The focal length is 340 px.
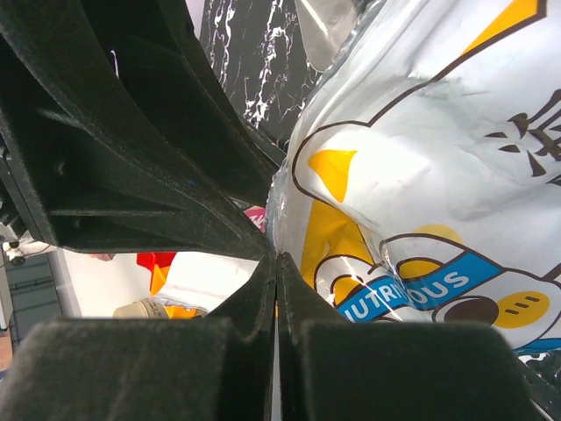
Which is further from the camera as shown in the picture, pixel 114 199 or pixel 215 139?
pixel 215 139

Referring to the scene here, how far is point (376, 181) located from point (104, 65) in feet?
0.292

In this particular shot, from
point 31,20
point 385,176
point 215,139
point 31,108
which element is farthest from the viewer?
point 215,139

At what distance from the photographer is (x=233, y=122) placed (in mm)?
143

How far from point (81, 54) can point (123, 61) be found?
5.1 cm

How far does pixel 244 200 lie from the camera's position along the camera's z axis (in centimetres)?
17.1

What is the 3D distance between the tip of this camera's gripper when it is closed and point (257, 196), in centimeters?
3.5

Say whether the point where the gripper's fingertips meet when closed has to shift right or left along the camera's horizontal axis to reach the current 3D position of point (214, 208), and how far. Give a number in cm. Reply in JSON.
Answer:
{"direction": "left", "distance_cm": 2.2}

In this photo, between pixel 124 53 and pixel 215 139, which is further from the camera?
pixel 215 139

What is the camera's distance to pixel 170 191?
0.391 ft

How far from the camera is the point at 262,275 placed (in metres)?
0.111

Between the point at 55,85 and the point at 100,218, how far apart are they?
2.85 inches

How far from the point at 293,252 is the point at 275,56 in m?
0.458

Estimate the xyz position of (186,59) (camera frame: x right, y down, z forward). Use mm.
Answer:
(-35, -57, 125)

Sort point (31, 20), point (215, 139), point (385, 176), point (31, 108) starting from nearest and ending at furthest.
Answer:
point (31, 20), point (31, 108), point (385, 176), point (215, 139)

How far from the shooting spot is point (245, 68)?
0.586 metres

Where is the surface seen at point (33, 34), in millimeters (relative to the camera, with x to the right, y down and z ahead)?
(-51, -37, 70)

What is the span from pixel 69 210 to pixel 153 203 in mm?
27

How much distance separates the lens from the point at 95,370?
0.099 feet

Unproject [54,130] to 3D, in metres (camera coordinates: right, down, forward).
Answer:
(-0.068, -0.025, 0.102)

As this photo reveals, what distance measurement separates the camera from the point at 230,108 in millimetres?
143

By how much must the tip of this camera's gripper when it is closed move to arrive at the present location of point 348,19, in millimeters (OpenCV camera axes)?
(78, -240, 237)

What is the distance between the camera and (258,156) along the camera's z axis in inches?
6.02

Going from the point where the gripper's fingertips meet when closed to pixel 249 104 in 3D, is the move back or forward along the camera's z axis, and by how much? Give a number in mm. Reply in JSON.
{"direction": "forward", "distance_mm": 445}

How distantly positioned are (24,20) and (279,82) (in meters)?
0.486

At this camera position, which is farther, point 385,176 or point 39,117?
point 385,176

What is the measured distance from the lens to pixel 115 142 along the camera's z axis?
0.092 m
